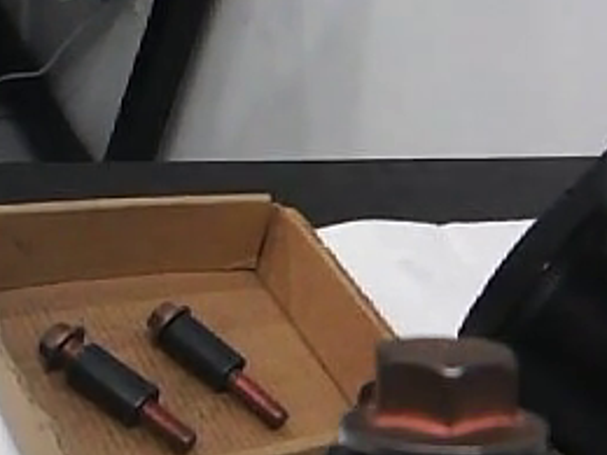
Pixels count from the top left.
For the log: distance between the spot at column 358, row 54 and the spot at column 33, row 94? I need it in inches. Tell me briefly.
About 31.4 in, straight-line.
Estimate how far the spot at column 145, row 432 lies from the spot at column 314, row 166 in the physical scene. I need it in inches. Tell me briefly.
Roughly 10.1 in.
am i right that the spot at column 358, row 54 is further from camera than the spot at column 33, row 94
No.
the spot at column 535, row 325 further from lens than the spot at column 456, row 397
Yes.
